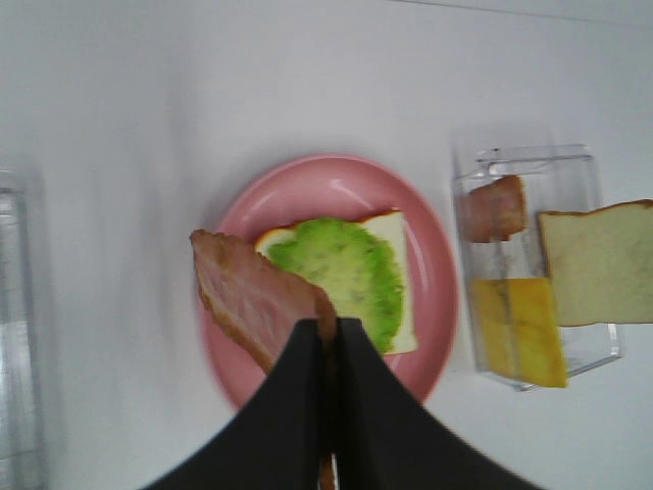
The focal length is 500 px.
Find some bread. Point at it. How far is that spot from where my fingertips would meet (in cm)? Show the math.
Where the fingertips would meet: pixel (324, 355), depth ≈ 12.1 cm
Bread: pixel (597, 250), depth ≈ 44.9 cm
Ahead = object depth − fingertip depth = 44.9 − 12.1 = 32.8 cm
Right of the fingertips ≈ 24.1 cm
Down from the fingertips ≈ -0.7 cm
Straight-line distance = √(ahead² + right² + down²) = √(32.8² + 24.1² + (-0.7)²) = 40.7 cm
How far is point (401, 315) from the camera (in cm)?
37.5
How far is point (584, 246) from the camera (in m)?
0.458
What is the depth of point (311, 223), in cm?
35.2
